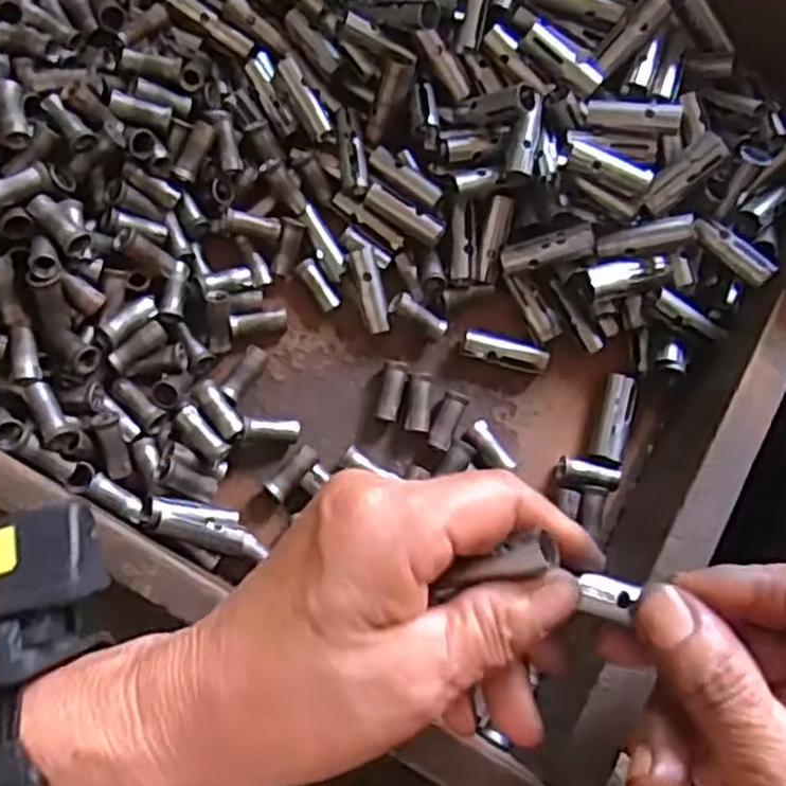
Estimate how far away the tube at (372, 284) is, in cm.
34.5
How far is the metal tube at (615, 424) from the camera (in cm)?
34.1
